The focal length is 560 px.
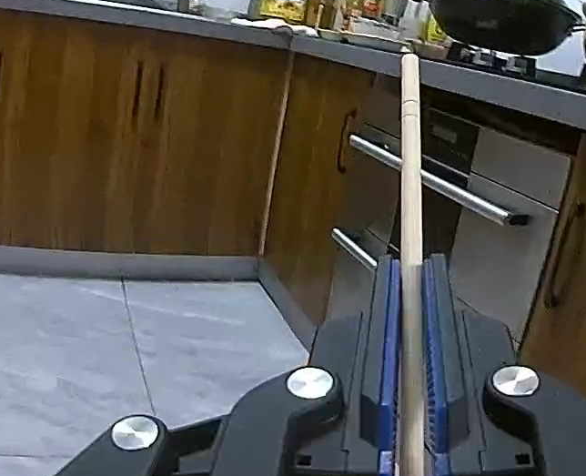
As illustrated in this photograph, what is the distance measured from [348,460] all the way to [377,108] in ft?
3.623

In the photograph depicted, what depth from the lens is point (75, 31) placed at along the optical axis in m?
1.325

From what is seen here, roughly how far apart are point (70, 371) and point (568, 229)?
108.4 centimetres

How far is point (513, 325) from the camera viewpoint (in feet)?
2.530

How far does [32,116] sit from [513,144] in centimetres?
121.1

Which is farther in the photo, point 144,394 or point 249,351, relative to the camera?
point 249,351

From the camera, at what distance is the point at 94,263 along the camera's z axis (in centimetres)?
159.5

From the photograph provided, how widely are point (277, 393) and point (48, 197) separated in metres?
1.553

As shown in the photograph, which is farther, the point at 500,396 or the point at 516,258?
the point at 516,258

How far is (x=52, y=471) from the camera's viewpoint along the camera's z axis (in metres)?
0.919

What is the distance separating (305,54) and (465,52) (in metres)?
0.464

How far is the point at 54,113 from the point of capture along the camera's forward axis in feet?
4.552

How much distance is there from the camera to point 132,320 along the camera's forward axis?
146.8 centimetres

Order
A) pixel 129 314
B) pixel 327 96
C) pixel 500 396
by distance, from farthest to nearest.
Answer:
pixel 129 314
pixel 327 96
pixel 500 396

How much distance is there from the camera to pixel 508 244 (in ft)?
2.561

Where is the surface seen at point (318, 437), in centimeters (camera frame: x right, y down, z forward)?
(0.3, 2.9, 7.8)

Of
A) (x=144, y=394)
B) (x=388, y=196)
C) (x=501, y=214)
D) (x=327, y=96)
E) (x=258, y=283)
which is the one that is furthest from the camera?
(x=258, y=283)

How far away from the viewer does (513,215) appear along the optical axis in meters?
0.730

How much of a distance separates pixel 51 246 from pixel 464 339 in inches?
63.56

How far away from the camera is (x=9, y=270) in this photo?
4.955 feet

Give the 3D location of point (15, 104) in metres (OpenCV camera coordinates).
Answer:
(-0.760, -0.316, 1.340)

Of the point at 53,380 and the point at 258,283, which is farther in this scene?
the point at 258,283

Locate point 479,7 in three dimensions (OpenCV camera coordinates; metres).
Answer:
(0.384, -0.479, 1.049)
